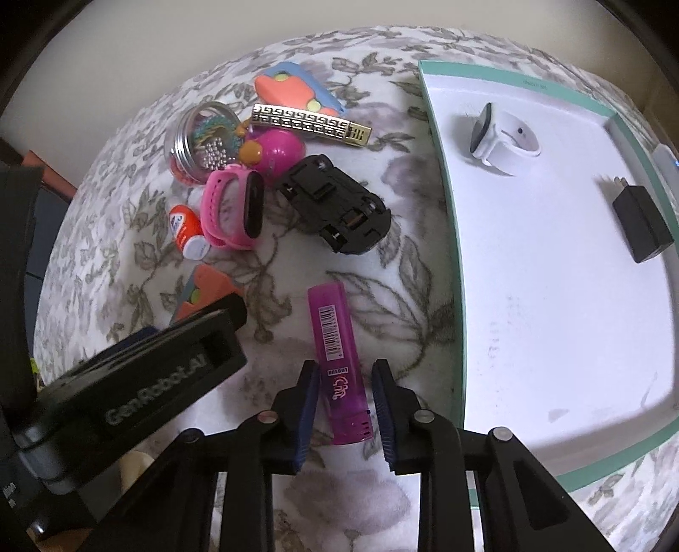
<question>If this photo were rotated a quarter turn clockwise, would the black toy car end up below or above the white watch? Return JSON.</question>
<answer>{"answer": "above"}</answer>
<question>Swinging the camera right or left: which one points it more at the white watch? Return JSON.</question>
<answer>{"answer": "right"}</answer>
